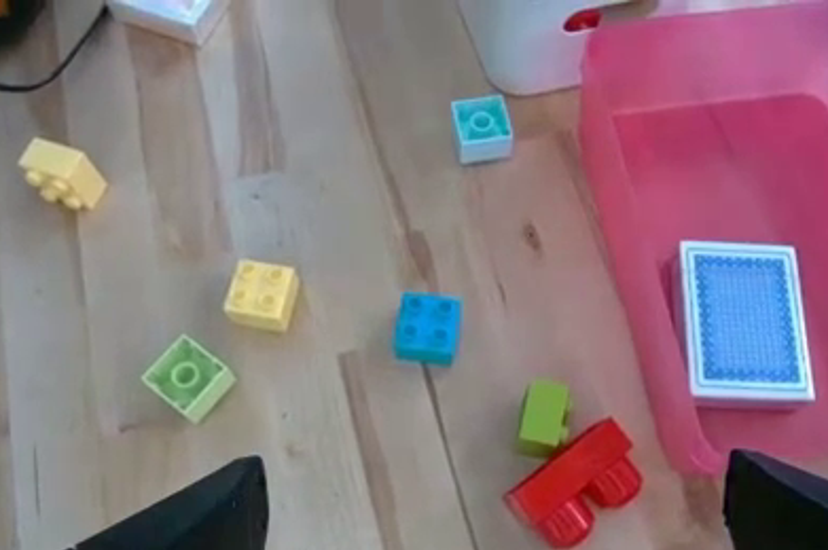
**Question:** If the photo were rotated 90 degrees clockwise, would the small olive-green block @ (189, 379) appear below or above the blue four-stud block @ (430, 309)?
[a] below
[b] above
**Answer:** b

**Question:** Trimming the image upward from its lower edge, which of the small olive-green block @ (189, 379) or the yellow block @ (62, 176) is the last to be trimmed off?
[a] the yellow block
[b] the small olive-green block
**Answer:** a

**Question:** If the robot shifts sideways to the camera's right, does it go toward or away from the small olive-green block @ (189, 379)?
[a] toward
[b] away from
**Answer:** b

